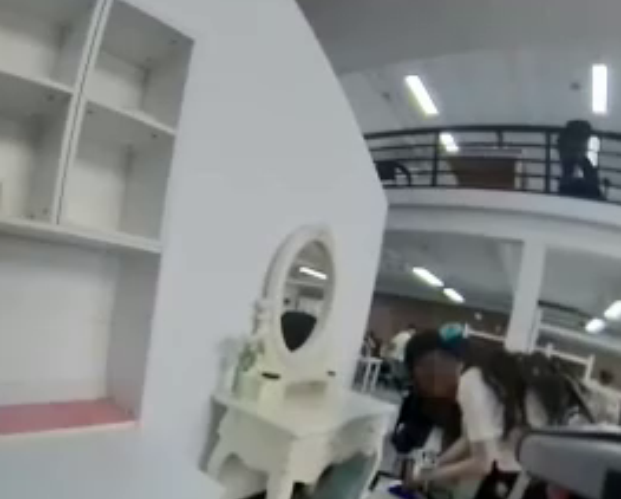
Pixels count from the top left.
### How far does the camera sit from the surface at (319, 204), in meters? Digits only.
1.954

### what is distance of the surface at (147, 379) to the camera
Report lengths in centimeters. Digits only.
86.1

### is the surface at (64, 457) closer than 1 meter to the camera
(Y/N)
Y.

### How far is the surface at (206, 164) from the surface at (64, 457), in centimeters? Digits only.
108.4

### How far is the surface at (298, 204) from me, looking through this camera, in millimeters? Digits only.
1795

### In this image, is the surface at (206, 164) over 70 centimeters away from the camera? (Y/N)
Y.

